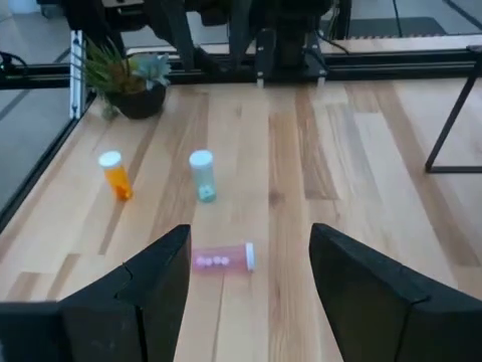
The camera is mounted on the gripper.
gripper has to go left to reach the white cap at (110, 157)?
yep
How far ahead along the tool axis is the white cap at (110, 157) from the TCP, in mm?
269
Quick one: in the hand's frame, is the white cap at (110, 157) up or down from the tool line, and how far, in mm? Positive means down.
50
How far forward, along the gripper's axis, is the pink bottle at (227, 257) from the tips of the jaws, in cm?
19.5
